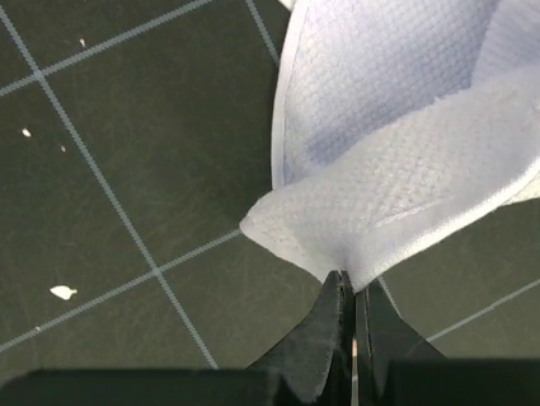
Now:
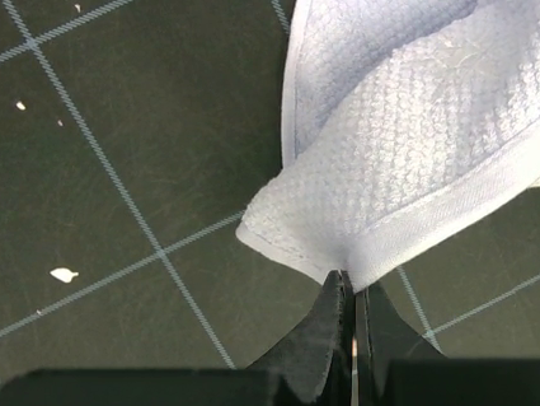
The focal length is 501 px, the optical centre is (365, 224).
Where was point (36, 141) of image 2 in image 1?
[40, 166]
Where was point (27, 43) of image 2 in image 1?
[34, 75]
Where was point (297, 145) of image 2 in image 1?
[286, 169]
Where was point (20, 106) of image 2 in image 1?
[26, 133]
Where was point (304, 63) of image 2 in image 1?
[292, 93]
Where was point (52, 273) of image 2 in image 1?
[52, 290]
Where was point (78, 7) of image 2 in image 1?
[82, 41]
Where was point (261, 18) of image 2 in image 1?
[253, 52]
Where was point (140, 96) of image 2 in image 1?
[139, 123]
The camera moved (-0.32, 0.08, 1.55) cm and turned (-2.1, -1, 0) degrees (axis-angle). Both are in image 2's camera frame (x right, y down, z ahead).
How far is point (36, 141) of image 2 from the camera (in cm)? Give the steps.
Same point in image 1: (40, 166)
Lens distortion: too large to triangulate
Depth ≈ 22.6 cm
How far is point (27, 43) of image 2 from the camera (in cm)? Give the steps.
Same point in image 1: (34, 75)
Lens distortion: too large to triangulate
Depth ≈ 21.6 cm
